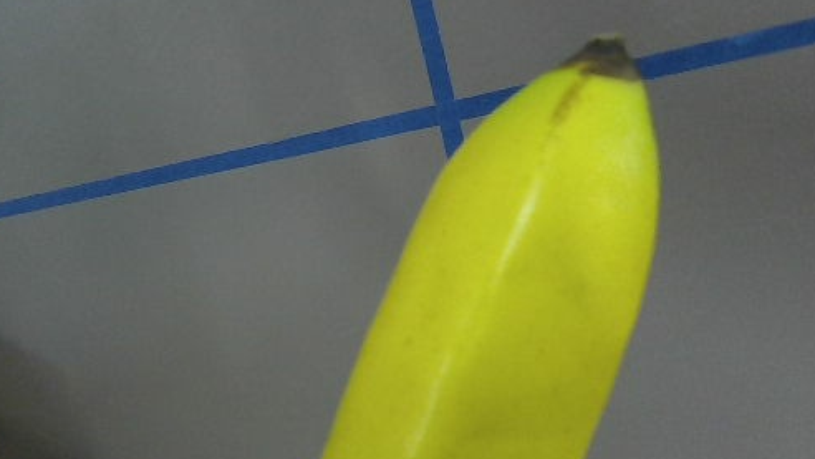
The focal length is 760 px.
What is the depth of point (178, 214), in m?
0.444
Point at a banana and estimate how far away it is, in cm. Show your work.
Position in the image: (479, 388)
Opposite edges: (383, 302), (611, 382)
Size in pixels = √((611 − 383)² + (382 − 302)²) = 242 px
Physical size ≈ 3.9 cm
Distance = focal length × physical size ÷ size in pixels = 760 × 3.9 ÷ 242 = 12.2 cm
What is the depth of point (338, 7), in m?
0.376
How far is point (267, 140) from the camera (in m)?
0.409
